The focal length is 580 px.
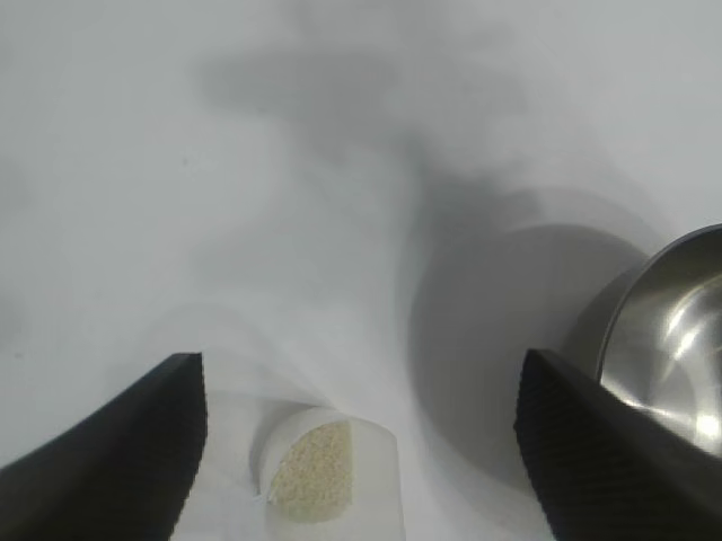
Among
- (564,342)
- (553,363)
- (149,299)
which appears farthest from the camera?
(564,342)

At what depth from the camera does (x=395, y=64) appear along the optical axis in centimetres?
38.0

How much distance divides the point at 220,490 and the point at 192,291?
108 millimetres

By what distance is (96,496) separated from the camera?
7.7 centimetres

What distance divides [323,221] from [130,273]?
0.364ft

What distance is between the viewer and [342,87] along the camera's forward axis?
367 millimetres

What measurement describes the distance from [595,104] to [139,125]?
0.305 meters

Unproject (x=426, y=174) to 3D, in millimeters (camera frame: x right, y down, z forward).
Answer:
(38, -52, 374)

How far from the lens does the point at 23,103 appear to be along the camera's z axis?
31.6 centimetres

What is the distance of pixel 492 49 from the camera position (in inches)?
15.82

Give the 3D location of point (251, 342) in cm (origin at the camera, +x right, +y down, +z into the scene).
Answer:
(-6.6, 4.9, 32.8)

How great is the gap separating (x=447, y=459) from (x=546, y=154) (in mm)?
211

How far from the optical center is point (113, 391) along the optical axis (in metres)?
0.305

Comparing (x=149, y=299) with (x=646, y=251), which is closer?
(x=149, y=299)

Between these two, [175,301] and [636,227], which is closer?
[175,301]

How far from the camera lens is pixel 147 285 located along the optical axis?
0.318 meters

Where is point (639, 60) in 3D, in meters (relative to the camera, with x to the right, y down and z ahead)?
(0.201, -0.145, 0.435)

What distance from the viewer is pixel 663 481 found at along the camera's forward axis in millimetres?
73

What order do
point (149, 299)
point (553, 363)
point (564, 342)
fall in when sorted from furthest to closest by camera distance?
point (564, 342), point (149, 299), point (553, 363)

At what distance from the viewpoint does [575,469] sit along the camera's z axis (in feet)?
0.318

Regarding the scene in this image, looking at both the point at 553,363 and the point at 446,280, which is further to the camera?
the point at 446,280

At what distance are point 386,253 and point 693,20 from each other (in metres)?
0.316

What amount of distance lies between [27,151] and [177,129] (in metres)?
0.077
